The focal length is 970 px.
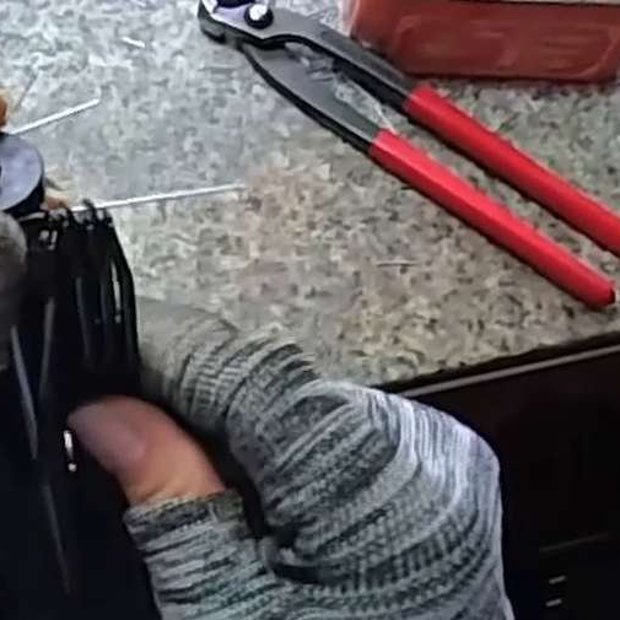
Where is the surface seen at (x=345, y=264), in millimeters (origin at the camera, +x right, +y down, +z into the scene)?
(13, -17, 369)

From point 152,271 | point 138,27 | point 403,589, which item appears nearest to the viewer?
point 403,589

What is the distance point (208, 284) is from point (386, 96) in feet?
0.364

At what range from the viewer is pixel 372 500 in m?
0.168

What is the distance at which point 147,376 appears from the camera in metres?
0.179

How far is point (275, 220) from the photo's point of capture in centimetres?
37.3

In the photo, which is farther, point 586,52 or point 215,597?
point 586,52

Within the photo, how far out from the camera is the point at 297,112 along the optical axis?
1.289ft

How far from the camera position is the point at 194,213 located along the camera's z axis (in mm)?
369

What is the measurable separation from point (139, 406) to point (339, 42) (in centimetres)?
24.8

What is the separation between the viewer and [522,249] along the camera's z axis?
37.7cm

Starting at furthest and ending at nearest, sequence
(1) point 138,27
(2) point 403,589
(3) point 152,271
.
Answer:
(1) point 138,27
(3) point 152,271
(2) point 403,589

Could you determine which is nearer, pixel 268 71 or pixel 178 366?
pixel 178 366

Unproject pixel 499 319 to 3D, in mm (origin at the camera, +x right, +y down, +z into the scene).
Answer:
(70, 4, 371)

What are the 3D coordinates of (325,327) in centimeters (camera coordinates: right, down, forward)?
(0.6, 0.6, 35.8)

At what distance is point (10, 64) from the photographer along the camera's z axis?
384mm

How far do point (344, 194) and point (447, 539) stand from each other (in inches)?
9.10

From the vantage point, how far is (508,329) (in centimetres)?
36.8

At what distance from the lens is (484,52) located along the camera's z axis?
404 millimetres

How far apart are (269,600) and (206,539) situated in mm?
16

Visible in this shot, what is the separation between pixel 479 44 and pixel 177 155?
13.2cm

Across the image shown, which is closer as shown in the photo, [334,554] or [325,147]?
[334,554]

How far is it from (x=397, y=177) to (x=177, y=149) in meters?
0.088
